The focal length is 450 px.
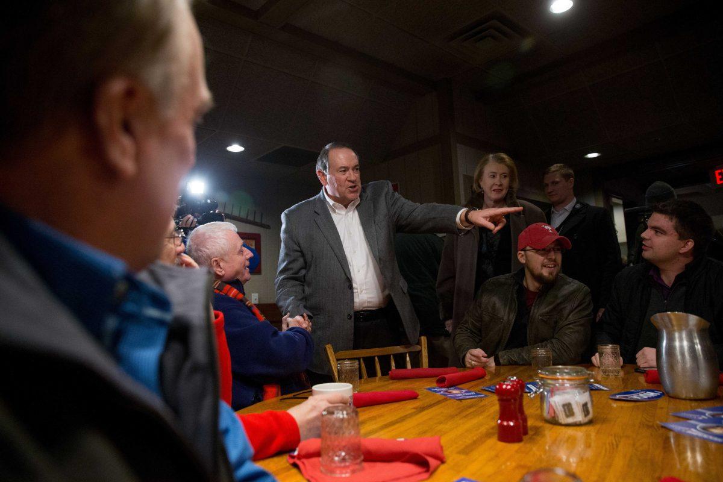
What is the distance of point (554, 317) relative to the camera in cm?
229

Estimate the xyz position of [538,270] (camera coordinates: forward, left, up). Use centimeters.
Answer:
(239, -95, -16)

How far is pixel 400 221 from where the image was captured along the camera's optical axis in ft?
8.77

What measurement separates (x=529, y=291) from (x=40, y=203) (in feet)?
7.99

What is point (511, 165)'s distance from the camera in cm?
295

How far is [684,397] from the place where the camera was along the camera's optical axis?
1.32 metres

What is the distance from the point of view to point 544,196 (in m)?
6.01

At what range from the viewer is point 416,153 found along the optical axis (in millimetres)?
5082

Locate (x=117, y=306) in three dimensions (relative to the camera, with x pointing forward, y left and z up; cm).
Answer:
(47, 26, -7)

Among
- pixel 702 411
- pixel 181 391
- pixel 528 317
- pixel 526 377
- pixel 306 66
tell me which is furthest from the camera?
pixel 306 66

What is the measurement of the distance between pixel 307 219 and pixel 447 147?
257 centimetres

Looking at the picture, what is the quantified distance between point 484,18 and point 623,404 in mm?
3253

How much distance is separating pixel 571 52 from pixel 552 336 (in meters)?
3.17

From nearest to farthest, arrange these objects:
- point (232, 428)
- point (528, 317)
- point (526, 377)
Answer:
point (232, 428), point (526, 377), point (528, 317)

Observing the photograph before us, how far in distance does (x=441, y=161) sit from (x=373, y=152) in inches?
36.0

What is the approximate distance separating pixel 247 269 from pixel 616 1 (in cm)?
353

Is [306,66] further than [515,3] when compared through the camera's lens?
Yes

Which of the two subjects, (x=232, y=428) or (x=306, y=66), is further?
(x=306, y=66)

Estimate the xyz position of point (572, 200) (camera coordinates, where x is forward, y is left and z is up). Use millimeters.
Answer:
(3518, -1658, 314)

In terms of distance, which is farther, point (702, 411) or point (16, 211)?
point (702, 411)

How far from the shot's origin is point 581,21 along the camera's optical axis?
3766 mm

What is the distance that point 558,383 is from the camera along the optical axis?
1.13 metres

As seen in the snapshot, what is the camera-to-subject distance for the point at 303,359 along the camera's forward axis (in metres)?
1.82
